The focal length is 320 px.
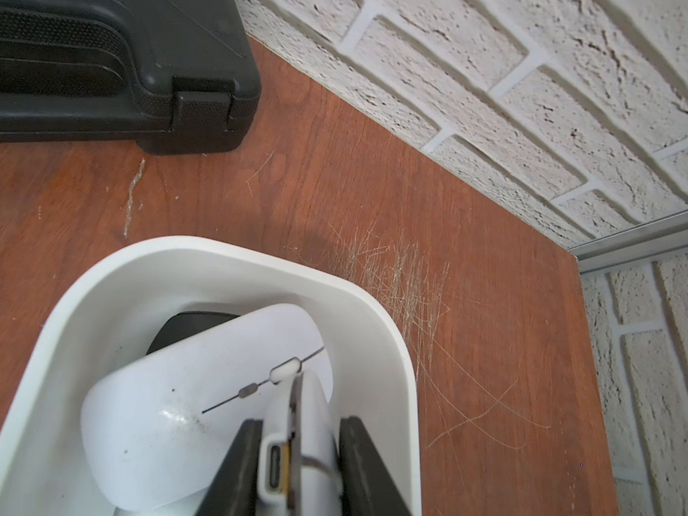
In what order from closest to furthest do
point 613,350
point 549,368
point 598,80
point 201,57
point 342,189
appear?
point 201,57 < point 342,189 < point 598,80 < point 549,368 < point 613,350

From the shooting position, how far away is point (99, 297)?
11.3cm

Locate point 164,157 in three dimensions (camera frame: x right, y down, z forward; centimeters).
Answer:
(-12.0, -6.2, 19.7)

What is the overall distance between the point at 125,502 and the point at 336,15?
34.1cm

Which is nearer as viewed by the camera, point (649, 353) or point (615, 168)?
point (615, 168)

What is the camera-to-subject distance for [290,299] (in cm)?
17.6

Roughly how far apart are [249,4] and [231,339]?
0.959 ft

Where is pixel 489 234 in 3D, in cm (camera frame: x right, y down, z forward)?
(16.2, -2.5, 38.9)

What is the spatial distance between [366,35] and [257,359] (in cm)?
28.3

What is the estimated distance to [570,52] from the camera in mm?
296

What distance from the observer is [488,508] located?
0.861 ft

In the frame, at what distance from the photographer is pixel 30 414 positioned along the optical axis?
3.47 inches

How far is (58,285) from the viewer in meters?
0.15

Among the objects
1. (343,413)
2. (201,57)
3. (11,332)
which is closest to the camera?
(11,332)

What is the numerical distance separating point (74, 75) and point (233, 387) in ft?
0.57

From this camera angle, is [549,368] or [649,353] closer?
[549,368]

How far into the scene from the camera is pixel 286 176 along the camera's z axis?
0.25 metres

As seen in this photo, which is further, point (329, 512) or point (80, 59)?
point (80, 59)

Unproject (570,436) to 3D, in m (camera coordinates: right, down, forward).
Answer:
(0.221, 0.166, 0.349)

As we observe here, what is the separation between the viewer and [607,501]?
0.35 m

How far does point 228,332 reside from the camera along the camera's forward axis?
138 mm

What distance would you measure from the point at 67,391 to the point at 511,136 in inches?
16.19

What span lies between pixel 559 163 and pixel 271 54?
1.065 feet
